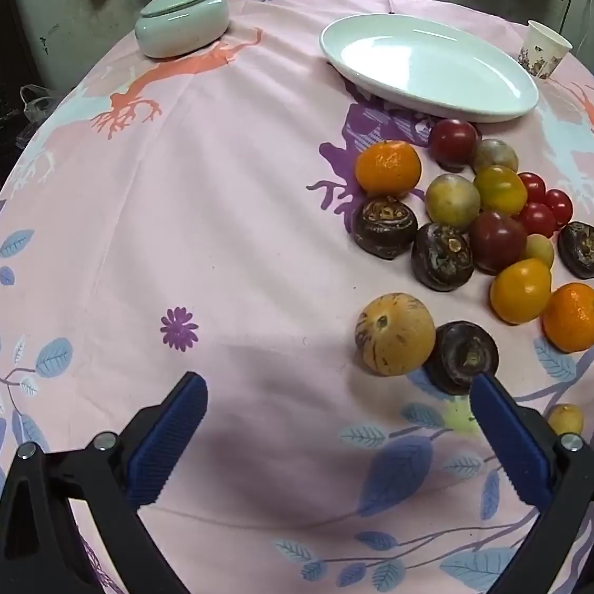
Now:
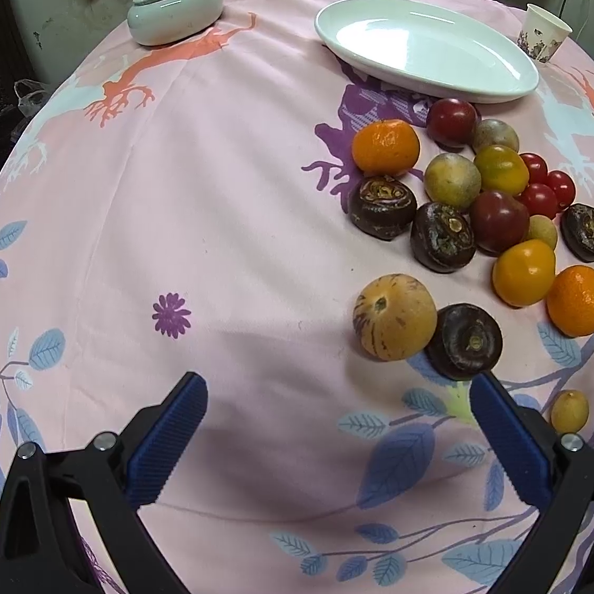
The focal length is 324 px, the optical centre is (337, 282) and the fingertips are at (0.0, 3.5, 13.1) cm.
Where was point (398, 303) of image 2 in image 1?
[399, 321]
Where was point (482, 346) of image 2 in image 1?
[479, 362]
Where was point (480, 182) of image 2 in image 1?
[479, 203]
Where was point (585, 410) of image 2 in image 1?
[580, 422]
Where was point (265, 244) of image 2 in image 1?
[271, 261]
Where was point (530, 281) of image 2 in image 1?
[526, 299]
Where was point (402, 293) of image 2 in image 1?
[403, 312]
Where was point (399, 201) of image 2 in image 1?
[401, 222]
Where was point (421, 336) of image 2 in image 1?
[420, 352]
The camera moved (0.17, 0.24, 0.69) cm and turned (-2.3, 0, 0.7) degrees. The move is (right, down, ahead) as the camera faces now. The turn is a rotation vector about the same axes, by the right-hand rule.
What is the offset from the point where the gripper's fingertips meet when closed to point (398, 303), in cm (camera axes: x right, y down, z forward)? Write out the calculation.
Same point in image 1: (399, 321)
Lens distortion: small
Corrected for the turn = (399, 321) rotated by (2.3, 0, -0.7) degrees = (399, 307)
Disparity in y = 307 - 303 = 4 px, too small to triangulate
Depth ≈ 14.7 cm
Right of the camera = (x - centre x) · depth / focal length = (398 - 337) · 14.7 / 324 = 2.8 cm
Down from the camera = (y - centre y) · depth / focal length = (303 - 282) · 14.7 / 324 = 1.0 cm
From the fingertips = (right, down, depth) - fingertips = (2.8, 1.0, 14.7) - (0.0, 3.5, 13.1) = (2.8, -2.5, 1.6) cm
Would closing now pinch that exact spot? no
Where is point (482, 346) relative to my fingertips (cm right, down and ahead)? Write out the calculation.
Same point in image 1: (479, 362)
Lens distortion: too large to triangulate
Depth ≈ 15.6 cm
Right of the camera ≈ 7.7 cm
Down from the camera ≈ 3.4 cm
From the fingertips = (right, down, depth) - fingertips = (7.7, 3.4, 15.6) - (0.0, 3.5, 13.1) = (7.7, -0.1, 2.5) cm
Would closing now pinch that exact spot? no
